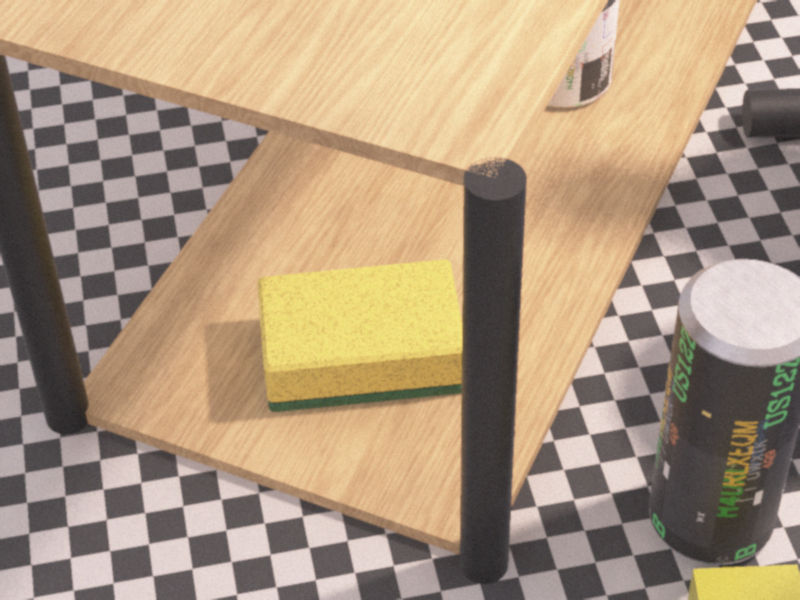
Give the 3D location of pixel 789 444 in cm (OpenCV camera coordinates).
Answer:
(15.1, 5.6, 65.5)

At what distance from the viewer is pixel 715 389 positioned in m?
0.62

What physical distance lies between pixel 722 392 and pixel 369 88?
17.3 centimetres

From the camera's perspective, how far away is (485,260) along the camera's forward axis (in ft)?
1.84

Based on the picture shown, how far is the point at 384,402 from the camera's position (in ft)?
2.49

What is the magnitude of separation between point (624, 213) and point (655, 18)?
6.24 inches

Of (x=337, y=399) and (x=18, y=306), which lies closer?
(x=18, y=306)

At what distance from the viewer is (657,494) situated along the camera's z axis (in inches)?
27.45

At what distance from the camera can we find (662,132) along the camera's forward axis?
0.88 metres

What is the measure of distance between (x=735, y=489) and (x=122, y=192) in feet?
1.20

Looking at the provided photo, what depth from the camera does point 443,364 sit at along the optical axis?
2.438ft

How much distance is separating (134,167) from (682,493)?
354 mm

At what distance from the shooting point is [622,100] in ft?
2.94

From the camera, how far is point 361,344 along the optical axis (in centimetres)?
74.1

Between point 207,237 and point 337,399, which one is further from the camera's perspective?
point 207,237

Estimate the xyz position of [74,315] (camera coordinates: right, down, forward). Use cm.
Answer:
(-15.5, 0.7, 80.8)

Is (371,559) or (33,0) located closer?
(33,0)
